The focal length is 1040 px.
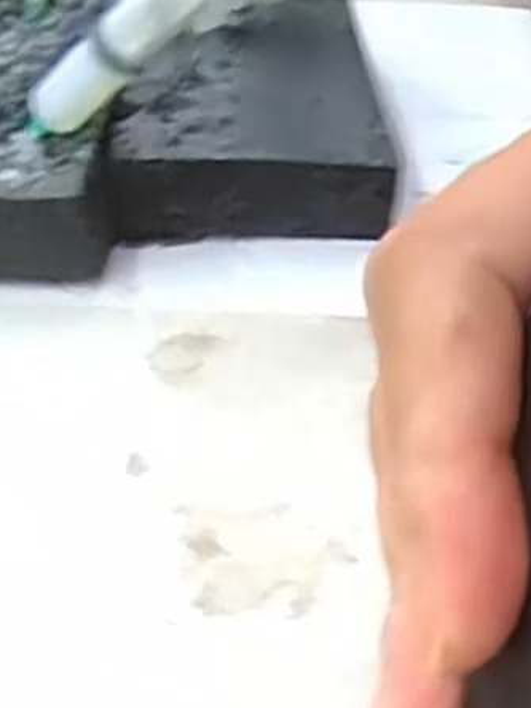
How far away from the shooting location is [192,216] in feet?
1.069

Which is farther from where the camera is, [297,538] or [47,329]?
[47,329]

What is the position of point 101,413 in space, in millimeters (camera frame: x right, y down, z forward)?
(-46, 17, 292)

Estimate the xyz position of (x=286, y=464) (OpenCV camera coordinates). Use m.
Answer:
(0.006, 0.030, 0.278)

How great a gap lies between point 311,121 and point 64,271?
0.295ft

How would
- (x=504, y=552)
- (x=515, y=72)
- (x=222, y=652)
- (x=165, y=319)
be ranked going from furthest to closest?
(x=515, y=72) > (x=165, y=319) > (x=222, y=652) > (x=504, y=552)

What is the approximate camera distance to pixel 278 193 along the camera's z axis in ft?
1.050

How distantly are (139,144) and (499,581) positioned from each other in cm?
22.2

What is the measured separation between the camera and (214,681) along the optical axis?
243 mm

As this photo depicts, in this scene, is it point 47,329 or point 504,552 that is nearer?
point 504,552

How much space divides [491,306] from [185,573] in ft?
0.512

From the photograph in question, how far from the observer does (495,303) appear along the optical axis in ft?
0.409

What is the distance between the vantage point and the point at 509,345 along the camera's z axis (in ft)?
0.410

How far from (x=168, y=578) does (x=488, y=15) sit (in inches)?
10.82

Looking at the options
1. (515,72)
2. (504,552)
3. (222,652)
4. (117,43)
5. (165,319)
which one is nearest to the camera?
(504,552)

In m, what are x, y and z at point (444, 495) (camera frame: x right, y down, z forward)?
(0.021, 0.017, 0.123)

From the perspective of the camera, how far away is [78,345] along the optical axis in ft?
1.010

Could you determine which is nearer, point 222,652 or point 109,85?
point 222,652

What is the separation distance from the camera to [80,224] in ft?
0.997

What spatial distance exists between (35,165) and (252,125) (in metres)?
0.067

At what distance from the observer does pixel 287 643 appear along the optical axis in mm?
249

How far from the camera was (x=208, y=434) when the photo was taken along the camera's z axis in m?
0.287
